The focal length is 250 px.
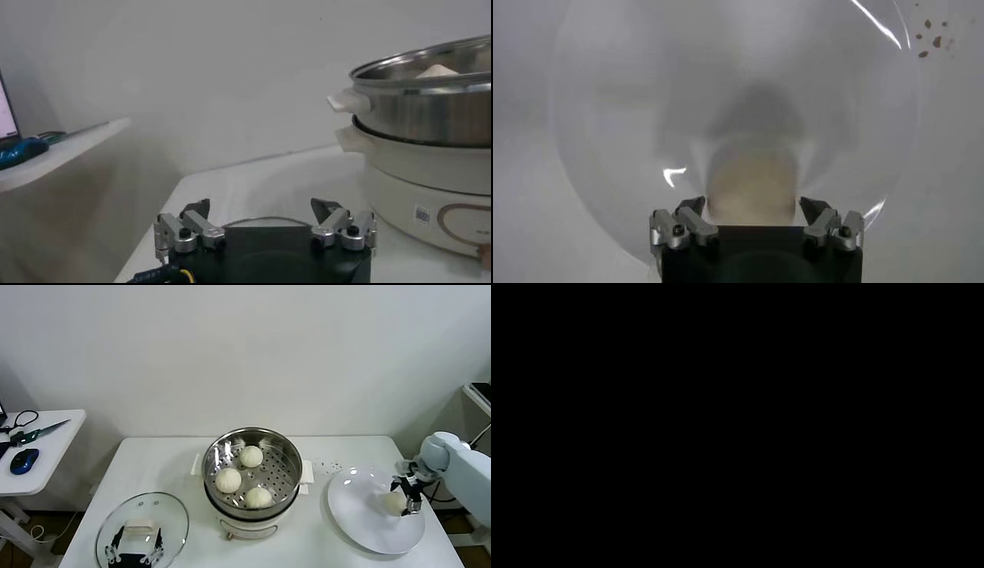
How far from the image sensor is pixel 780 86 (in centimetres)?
23.7

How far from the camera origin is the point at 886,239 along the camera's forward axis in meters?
0.262

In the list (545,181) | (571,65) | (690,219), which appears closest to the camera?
(690,219)

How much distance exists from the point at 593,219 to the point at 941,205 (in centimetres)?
35.0

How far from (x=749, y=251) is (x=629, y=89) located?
0.171m

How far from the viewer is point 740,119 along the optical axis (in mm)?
237

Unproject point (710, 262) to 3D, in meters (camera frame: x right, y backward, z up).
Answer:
(-0.016, -0.133, -0.063)

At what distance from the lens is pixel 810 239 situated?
0.496 ft

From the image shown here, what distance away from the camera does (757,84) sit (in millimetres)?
235

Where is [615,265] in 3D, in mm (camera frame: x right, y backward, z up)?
(-122, -242, -119)

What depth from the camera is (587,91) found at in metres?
0.215

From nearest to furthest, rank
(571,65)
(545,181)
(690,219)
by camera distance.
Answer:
(690,219) → (571,65) → (545,181)

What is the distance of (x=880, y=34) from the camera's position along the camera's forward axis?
229 mm

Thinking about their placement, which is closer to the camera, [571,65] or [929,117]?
[571,65]

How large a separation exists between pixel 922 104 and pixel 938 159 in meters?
0.060

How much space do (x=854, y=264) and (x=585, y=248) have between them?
0.237 metres

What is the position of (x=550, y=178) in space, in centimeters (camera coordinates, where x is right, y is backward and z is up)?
(-17.8, -23.1, -3.3)

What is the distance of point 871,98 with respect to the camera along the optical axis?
0.241m

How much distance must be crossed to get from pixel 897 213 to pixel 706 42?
25.7cm

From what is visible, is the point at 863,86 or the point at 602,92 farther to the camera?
the point at 863,86

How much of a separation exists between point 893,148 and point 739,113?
15.8 cm

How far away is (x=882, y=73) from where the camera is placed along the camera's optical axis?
236 mm
